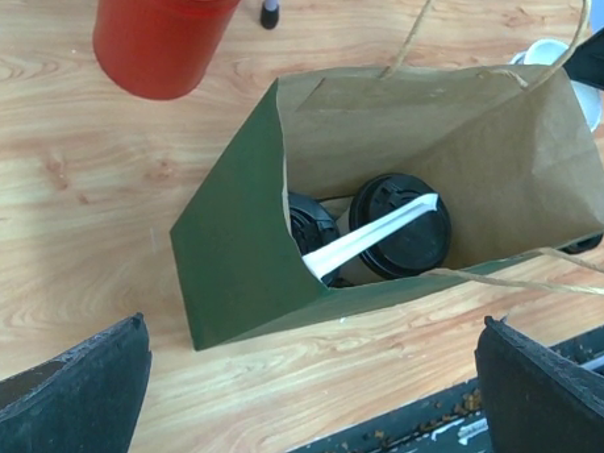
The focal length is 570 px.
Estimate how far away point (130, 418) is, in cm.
13.3
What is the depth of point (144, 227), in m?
0.50
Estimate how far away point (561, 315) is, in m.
0.69
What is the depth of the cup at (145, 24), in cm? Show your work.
Real size ≈ 9.6 cm
Opposite edges: (99, 6), (214, 52)
Apparent size = √((214 - 99)² + (52 - 6)²) = 124 px
Depth = focal length · real size / apparent size = 570 · 9.6 / 124 = 44.1 cm
